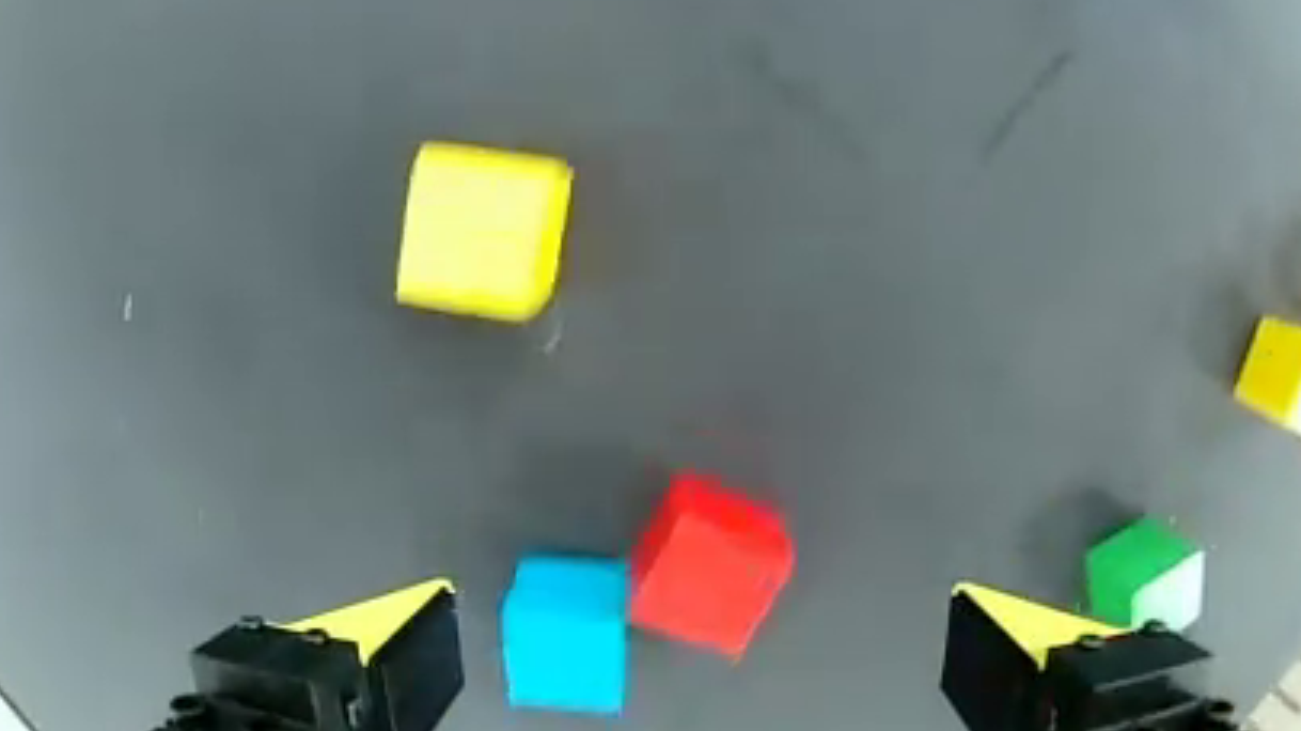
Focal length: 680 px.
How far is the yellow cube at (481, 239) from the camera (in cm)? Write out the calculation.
Physical span ≈ 3.4 cm
Edges: (471, 315), (494, 153)
Span in the image = √((494 - 471)² + (315 - 153)²) = 164 px
Distance = focal length · physical span / span in the image = 680 · 3.4 / 164 = 14.1 cm
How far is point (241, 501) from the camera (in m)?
0.172
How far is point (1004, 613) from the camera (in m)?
0.087
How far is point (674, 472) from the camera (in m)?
0.177
